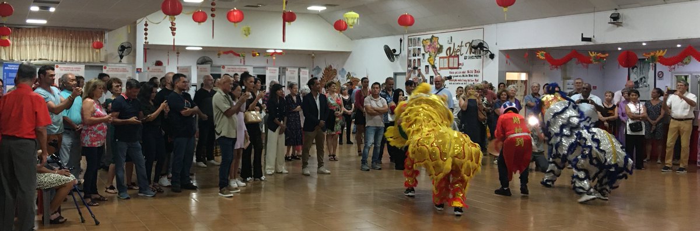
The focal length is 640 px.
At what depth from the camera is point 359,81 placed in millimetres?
19172

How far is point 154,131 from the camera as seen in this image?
7504 millimetres

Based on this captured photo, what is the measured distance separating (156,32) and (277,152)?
10974 millimetres

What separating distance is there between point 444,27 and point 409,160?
11.4 metres

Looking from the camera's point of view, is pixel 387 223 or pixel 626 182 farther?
pixel 626 182

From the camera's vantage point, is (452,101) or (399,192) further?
(452,101)

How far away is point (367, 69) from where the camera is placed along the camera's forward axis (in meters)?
21.8

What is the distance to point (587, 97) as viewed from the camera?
33.2 ft

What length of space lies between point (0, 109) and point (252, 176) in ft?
13.5

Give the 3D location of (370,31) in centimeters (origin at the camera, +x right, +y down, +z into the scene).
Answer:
(66, -276, 2100)

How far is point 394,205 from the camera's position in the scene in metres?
7.15

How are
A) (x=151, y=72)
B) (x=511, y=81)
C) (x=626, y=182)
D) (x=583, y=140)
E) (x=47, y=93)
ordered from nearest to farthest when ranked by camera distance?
1. (x=47, y=93)
2. (x=583, y=140)
3. (x=626, y=182)
4. (x=151, y=72)
5. (x=511, y=81)

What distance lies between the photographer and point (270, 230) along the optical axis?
5.83 metres

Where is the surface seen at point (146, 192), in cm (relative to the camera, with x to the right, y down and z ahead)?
(-238, 90, 746)

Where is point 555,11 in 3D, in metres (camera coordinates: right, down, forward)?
(4.66, -2.36, 14.46)

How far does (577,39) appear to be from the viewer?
14250 mm

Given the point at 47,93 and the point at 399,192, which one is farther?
the point at 399,192

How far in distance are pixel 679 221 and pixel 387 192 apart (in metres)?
3.25

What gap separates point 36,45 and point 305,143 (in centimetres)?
935

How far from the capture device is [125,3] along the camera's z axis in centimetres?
1104

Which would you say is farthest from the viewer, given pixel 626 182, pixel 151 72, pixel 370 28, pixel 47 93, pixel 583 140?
pixel 370 28

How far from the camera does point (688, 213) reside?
22.8ft

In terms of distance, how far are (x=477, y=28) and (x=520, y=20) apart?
151 centimetres
